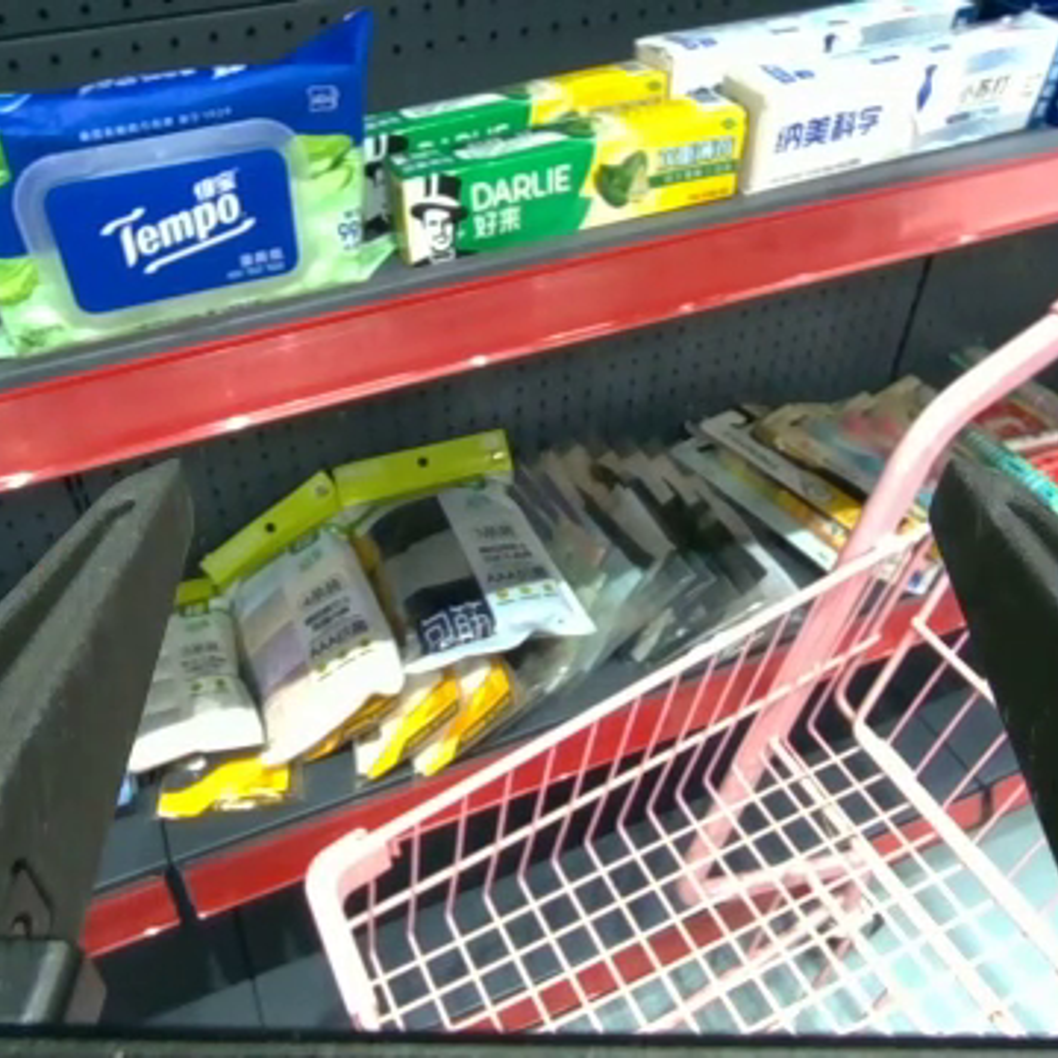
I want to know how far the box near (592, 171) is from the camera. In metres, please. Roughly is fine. 0.49 m.
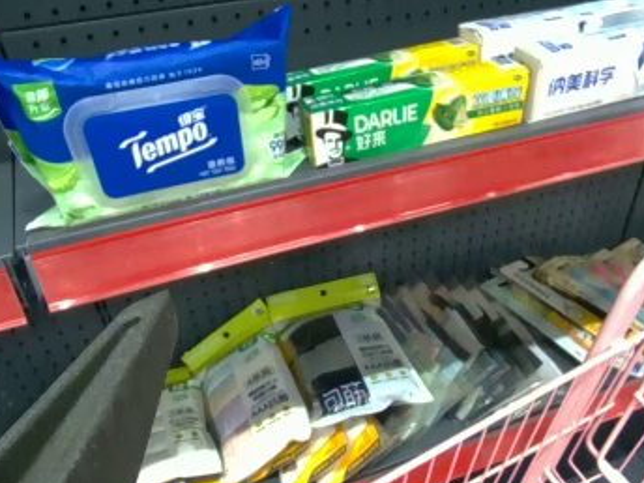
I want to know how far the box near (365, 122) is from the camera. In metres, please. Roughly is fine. 0.47 m.
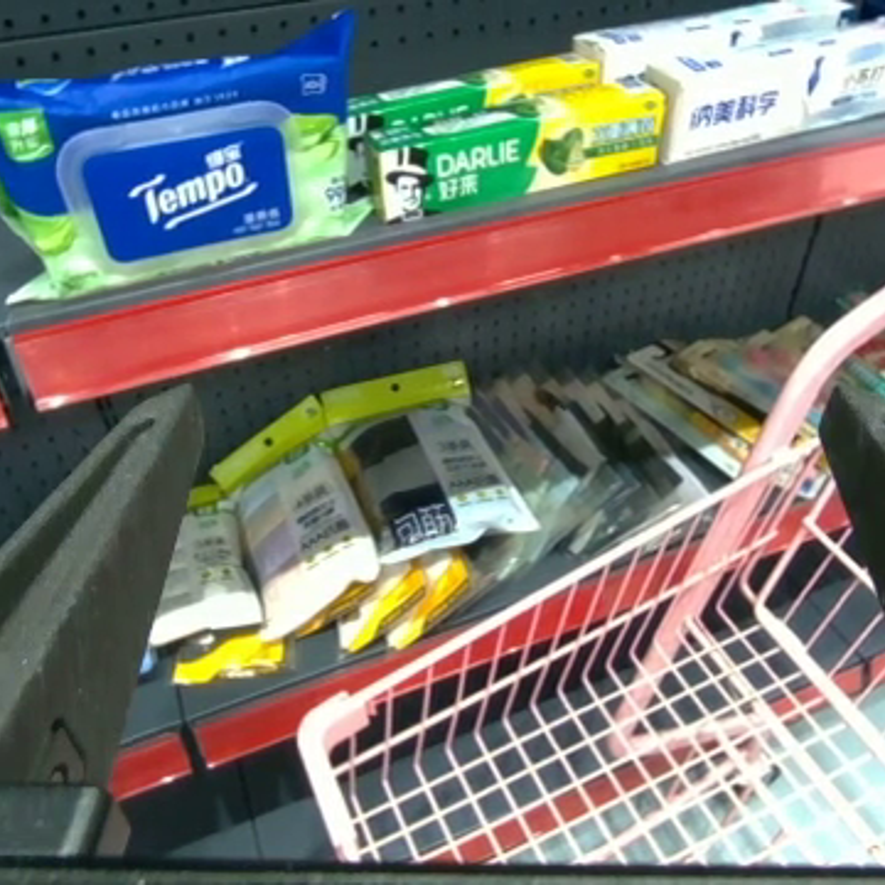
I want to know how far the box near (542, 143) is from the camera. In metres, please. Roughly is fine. 0.50 m.
